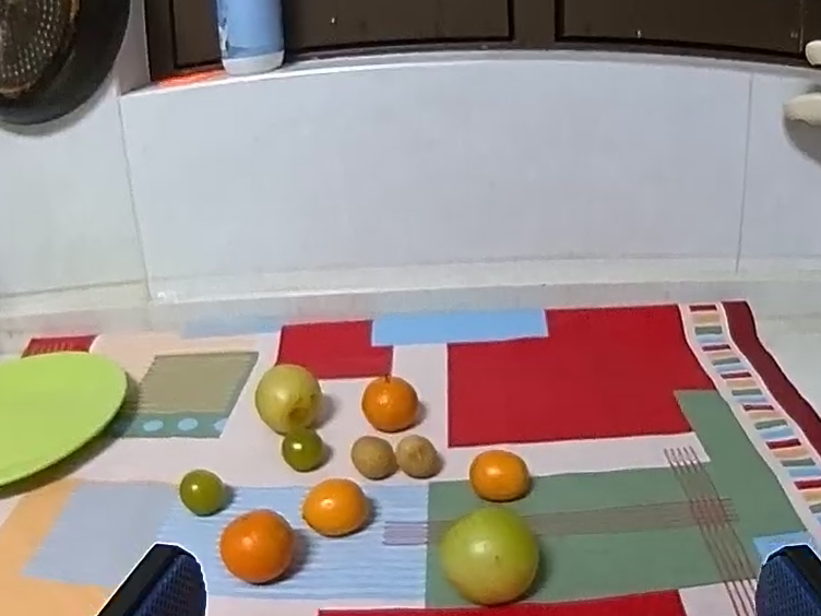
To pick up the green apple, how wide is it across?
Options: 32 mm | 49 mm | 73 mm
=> 49 mm
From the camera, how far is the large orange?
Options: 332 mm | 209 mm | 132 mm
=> 332 mm
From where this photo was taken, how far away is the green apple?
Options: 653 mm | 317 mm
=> 317 mm
